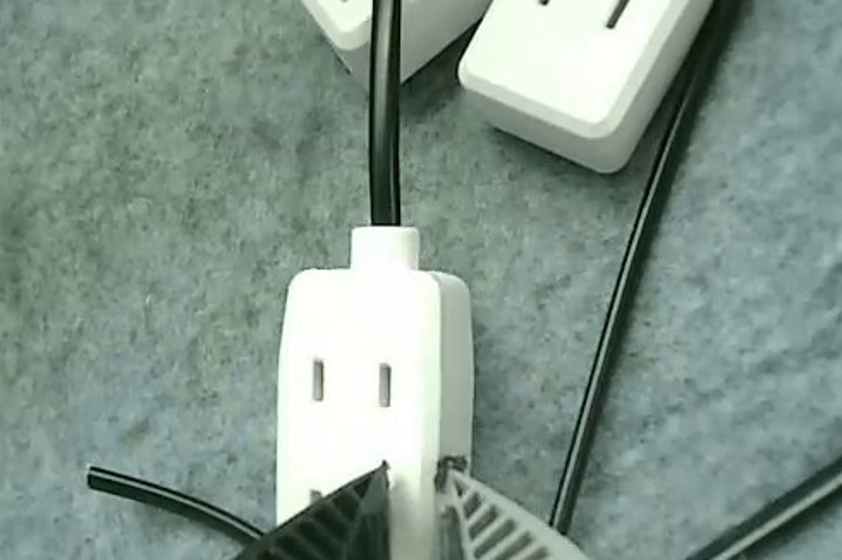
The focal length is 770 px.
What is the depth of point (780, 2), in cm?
12.9
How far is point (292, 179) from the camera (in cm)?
15.8
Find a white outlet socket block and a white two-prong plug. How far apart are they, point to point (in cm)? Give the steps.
White outlet socket block: pixel (579, 45), depth: about 12.0 cm
White two-prong plug: pixel (377, 366), depth: about 12.5 cm
Difference across the image: about 5.8 cm
Depth difference = 12.5 - 12.0 = 0.5 cm
Distance = sqrt(difference across the image^2 + depth difference^2) = sqrt(5.8^2 + 0.5^2) = 5.8 cm
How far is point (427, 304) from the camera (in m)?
0.12
